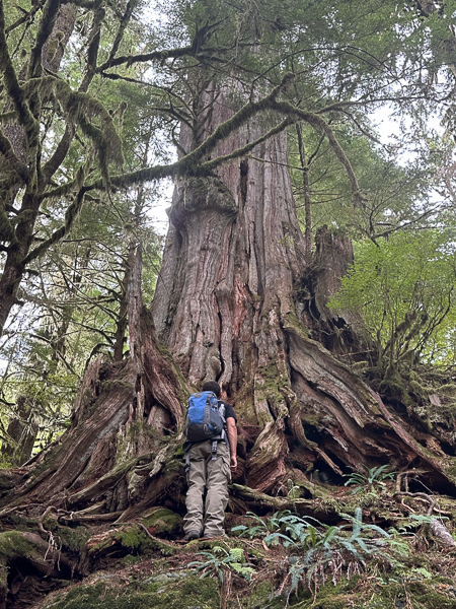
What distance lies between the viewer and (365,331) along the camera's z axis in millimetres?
6086

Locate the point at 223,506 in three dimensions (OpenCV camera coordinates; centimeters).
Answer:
(-4, 159, 377)

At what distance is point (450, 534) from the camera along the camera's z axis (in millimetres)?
3184

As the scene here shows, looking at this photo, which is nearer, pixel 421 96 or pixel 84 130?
pixel 84 130

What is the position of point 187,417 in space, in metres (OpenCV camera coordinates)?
(-0.35, 0.98, 4.17)

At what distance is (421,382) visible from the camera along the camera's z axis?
5.48 meters

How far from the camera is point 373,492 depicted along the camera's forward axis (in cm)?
405

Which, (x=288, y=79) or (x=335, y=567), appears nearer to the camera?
(x=335, y=567)

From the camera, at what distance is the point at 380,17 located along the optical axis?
6.81 meters

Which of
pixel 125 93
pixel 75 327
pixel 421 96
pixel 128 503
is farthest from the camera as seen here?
pixel 75 327

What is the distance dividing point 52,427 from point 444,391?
599 centimetres

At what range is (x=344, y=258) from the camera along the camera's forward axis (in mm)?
7191

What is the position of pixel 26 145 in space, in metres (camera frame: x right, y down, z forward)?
(-2.12, -1.67, 5.06)

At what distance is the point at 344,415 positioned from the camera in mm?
5016

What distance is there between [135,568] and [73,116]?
165 inches

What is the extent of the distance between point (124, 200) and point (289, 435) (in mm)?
4177

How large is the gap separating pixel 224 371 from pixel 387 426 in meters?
1.92

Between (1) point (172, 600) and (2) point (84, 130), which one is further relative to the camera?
(2) point (84, 130)

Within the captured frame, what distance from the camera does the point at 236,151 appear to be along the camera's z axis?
5.89 metres

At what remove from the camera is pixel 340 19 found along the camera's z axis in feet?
22.4

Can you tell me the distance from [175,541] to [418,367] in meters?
3.71

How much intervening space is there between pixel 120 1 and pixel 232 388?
16.5 ft

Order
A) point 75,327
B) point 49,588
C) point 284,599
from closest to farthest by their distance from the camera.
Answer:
point 284,599
point 49,588
point 75,327
